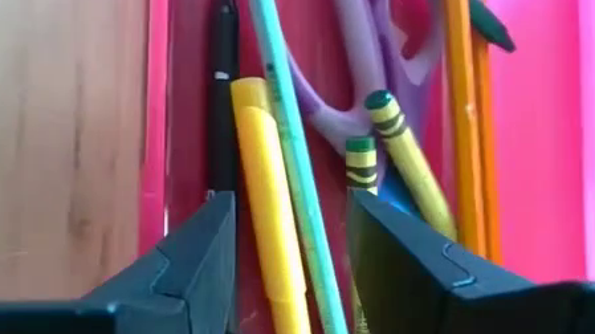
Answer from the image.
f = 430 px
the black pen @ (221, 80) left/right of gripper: left
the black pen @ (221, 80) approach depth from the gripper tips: 26 mm
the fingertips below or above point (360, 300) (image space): above
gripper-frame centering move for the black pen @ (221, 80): 18 mm to the left and 27 mm up
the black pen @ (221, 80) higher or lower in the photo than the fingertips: higher
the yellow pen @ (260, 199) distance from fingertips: 12 mm
